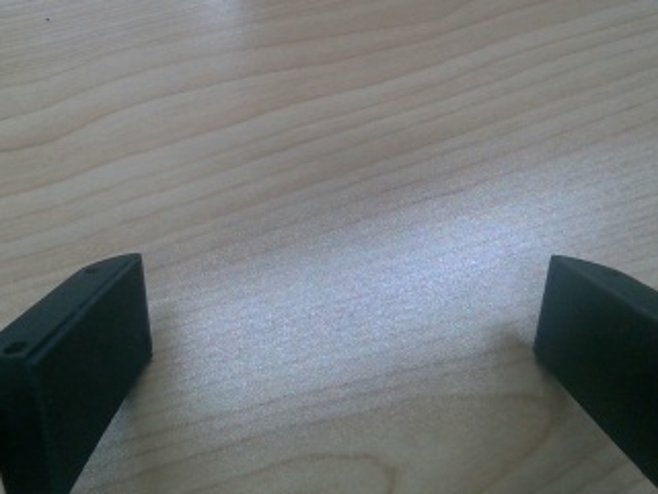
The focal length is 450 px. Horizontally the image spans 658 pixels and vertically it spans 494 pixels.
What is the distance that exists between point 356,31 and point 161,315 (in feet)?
0.371

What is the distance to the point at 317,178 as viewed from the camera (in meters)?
0.123

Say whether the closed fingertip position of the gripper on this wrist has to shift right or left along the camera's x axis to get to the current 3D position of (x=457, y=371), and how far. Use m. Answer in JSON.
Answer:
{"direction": "right", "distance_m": 0.025}

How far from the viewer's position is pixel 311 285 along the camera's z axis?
10.9 cm

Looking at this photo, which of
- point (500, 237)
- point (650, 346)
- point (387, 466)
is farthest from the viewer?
point (500, 237)

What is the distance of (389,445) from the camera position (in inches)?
3.68

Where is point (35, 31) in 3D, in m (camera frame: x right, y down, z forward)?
(-0.100, -0.074, 0.146)

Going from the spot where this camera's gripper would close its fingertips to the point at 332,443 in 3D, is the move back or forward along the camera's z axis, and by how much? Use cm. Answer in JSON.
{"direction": "back", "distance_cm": 2.1}

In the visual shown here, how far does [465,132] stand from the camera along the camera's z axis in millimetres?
133

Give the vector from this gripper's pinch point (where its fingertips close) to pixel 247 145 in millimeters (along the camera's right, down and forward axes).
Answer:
(-27, -37, 14)

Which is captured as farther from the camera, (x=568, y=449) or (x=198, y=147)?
(x=198, y=147)

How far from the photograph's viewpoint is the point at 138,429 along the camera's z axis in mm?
92

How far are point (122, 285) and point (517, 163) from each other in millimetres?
108

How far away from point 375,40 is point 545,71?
56 millimetres

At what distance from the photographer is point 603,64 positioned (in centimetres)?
14.9

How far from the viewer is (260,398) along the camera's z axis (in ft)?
0.316

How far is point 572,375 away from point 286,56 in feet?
0.397

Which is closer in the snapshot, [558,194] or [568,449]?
[568,449]

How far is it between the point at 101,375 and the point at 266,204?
0.202 ft

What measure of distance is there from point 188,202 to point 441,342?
0.073 m

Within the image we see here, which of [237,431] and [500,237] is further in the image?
[500,237]

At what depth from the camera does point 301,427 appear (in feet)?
0.309

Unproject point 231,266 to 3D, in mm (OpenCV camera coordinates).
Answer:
(-24, 5, 110)

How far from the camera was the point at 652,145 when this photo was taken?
0.134 meters

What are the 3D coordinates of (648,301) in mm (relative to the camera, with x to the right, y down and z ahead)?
(46, 8, 67)

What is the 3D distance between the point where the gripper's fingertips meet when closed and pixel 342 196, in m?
0.022

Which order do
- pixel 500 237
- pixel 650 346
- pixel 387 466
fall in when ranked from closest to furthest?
pixel 650 346
pixel 387 466
pixel 500 237
